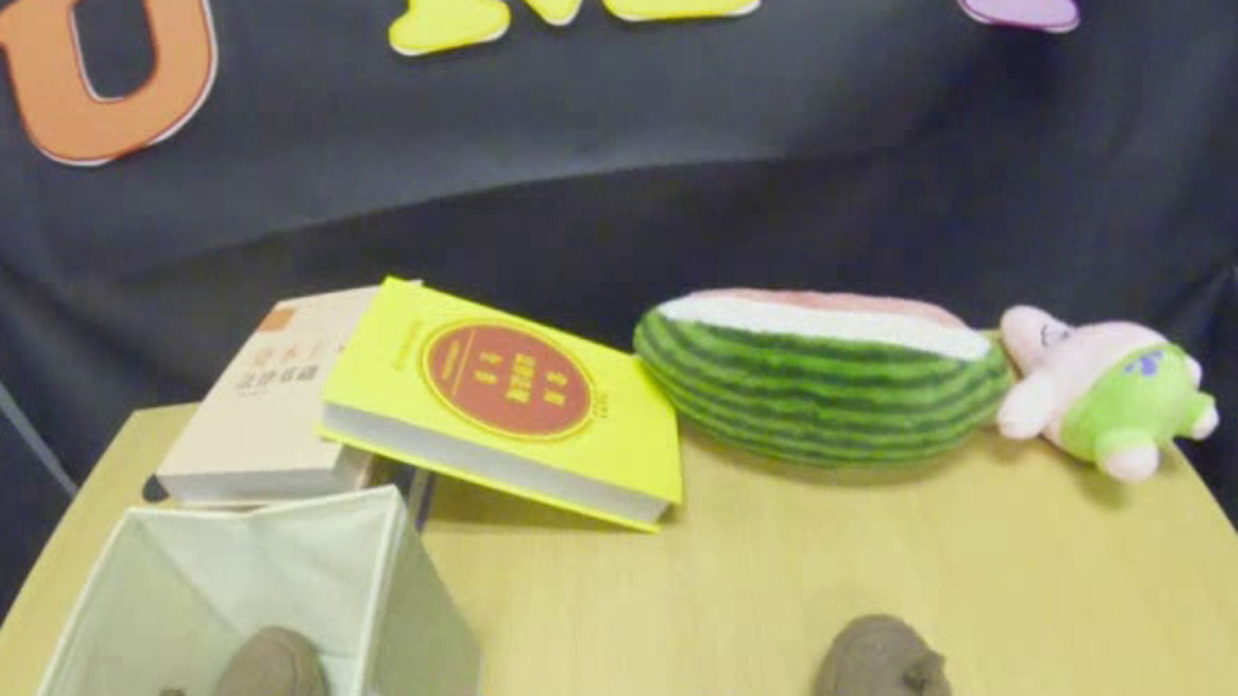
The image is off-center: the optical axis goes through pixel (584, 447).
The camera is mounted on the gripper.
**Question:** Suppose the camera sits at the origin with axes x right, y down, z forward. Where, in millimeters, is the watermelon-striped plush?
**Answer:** (163, -50, 444)

